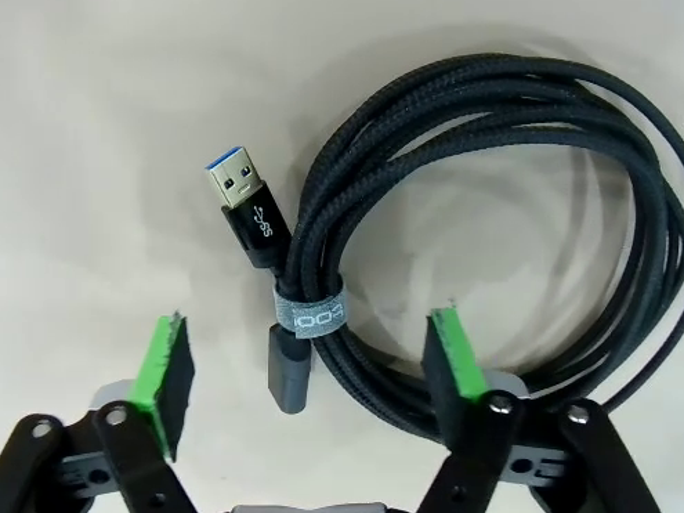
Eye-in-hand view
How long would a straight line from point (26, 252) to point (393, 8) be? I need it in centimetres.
14.8 cm
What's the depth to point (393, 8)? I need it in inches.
4.8 in
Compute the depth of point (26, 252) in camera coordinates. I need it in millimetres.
157 mm
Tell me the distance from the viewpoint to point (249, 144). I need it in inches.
5.5 in
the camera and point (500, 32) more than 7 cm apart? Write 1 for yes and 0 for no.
1
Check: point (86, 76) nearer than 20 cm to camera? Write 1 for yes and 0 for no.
1
